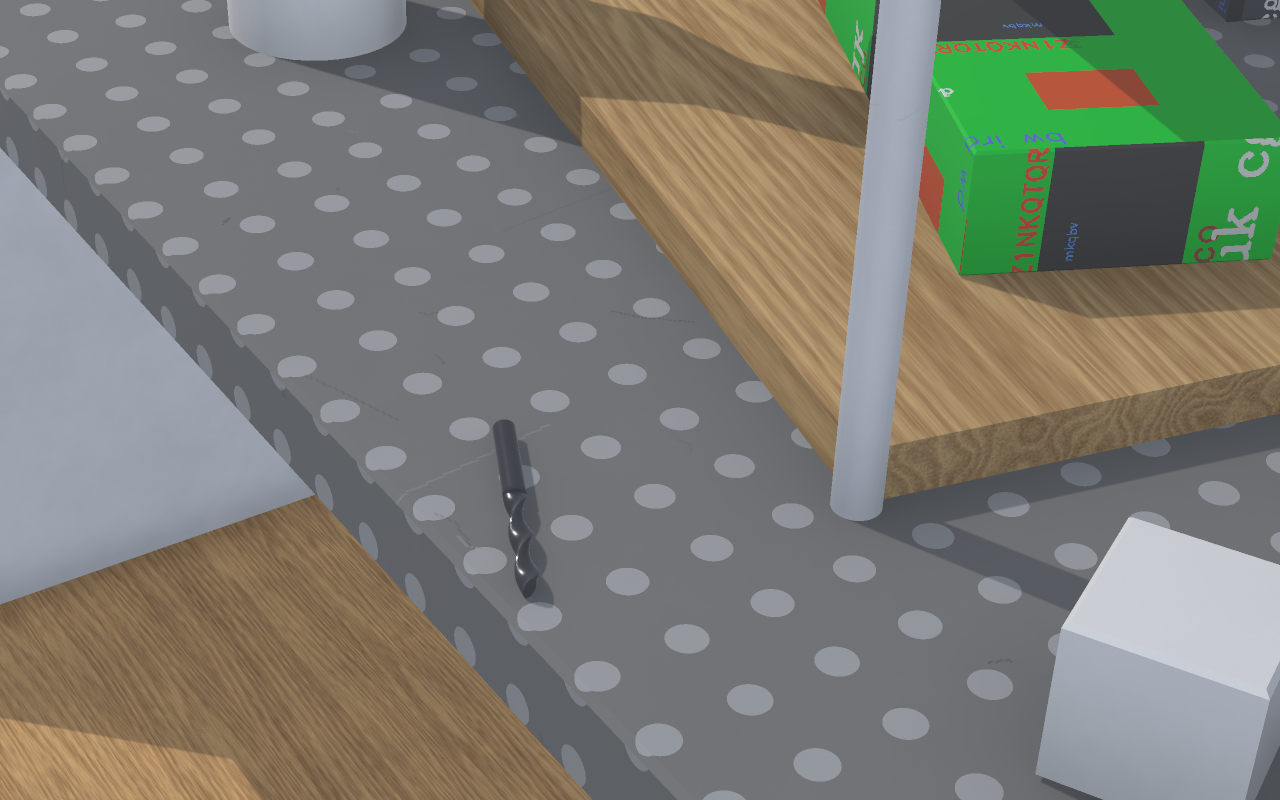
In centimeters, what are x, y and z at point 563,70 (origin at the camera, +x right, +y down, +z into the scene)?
(-2.4, -10.4, 72.1)

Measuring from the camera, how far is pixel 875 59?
19.52 inches

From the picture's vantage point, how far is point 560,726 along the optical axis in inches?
20.46

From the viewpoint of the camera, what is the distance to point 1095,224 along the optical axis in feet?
2.041

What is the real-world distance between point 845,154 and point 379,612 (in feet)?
3.151

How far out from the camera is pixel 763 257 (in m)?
0.630

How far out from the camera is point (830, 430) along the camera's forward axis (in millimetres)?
572

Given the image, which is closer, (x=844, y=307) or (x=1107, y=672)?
(x=1107, y=672)

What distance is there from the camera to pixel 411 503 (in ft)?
1.836

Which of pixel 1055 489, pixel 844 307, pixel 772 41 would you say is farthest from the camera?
pixel 772 41

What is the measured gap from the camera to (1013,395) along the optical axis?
1.897 feet

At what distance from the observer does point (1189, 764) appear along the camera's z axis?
465mm

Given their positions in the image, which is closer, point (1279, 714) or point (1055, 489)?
point (1279, 714)

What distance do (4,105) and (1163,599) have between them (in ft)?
1.428

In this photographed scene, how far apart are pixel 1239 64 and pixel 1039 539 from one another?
287 mm

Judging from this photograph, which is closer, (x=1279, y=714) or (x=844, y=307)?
(x=1279, y=714)

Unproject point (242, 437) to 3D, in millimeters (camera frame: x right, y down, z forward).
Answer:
(-282, 27, 1628)

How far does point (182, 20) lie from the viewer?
0.780 metres

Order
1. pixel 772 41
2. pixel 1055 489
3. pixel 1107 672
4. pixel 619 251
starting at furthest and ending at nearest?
pixel 772 41, pixel 619 251, pixel 1055 489, pixel 1107 672

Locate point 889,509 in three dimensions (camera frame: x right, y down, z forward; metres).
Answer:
(0.061, 0.027, 0.564)

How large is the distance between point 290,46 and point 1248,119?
12.28 inches

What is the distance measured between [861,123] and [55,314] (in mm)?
908

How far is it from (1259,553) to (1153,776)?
0.337ft
